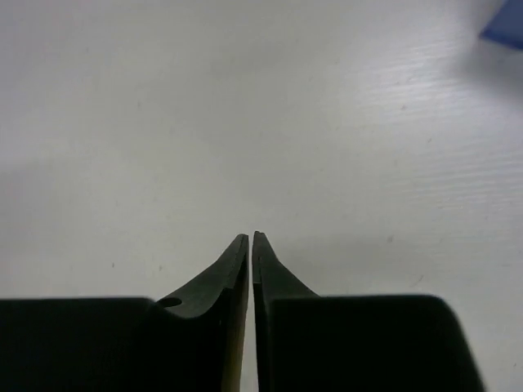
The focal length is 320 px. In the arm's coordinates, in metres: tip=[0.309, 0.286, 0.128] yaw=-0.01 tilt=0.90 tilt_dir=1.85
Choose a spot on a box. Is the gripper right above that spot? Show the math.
Box: pixel (507, 24)
Spot straight below the gripper: (303, 220)
Gap right in the picture ≈ 0.121 m
Gap up in the picture ≈ 0.111 m
Picture right, in the arm's axes = (cos(yaw), sin(yaw)) = (cos(-0.01), sin(-0.01)) = (1.000, -0.010)
Picture up, in the arm's axes = (-sin(yaw), cos(yaw)) = (0.010, 1.000)
Move = gap right * picture right + gap up * picture up = 0.121 * (1.000, -0.010) + 0.111 * (0.010, 1.000) = (0.122, 0.110) m
New position = tip + move = (0.309, 0.286) + (0.122, 0.110) = (0.431, 0.396) m
Length of the move = sqrt(0.122^2 + 0.110^2) = 0.164 m
Lined up (within 0.02 m)? 0.164 >= 0.02, so no
